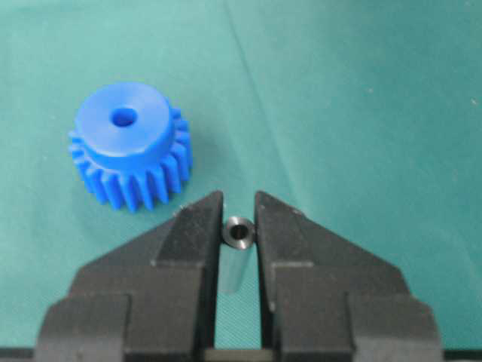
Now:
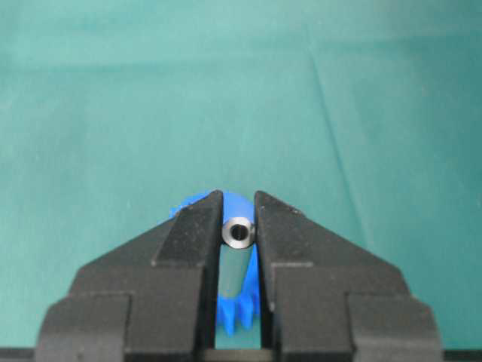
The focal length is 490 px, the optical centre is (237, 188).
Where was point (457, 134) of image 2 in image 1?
[353, 39]
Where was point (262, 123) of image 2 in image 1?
[176, 42]
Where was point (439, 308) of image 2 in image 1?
[336, 176]
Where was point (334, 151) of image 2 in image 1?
[243, 60]
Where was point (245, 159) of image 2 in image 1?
[161, 72]
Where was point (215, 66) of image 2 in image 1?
out of view
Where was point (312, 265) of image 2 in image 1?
on the gripper
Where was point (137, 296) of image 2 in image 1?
on the gripper
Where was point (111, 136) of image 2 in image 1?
[35, 62]
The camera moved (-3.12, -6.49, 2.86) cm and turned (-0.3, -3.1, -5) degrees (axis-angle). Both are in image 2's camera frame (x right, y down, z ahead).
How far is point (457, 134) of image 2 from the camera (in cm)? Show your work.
In image 1: (353, 39)
Lens distortion: small
With the camera's turn undone = (353, 39) rotated by (0.3, 3.1, 5) degrees = (395, 46)
Disparity in y = 46 - 134 = -88 px
Pixels from centre = 46 - 188 = -142 px
Depth = (focal length × move down - pixels from centre × move ahead) / disparity = (490 × (-6.49) - (-142) × 2.86) / (-88) = (-3180.1 - (-406.12)) / (-88) = -2773.98 / (-88) = 31.5 cm
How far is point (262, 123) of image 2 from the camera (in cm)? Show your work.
In image 1: (176, 42)
Lens distortion: small
With the camera's turn undone = (176, 42) rotated by (0.3, 3.1, 5) degrees = (216, 36)
Disparity in y = 36 - 123 = -87 px
Pixels from centre = 36 - 188 = -152 px
Depth = (focal length × move down - pixels from centre × move ahead) / disparity = (490 × (-6.49) - (-152) × 2.86) / (-87) = (-3180.1 - (-434.72)) / (-87) = -2745.38 / (-87) = 31.6 cm
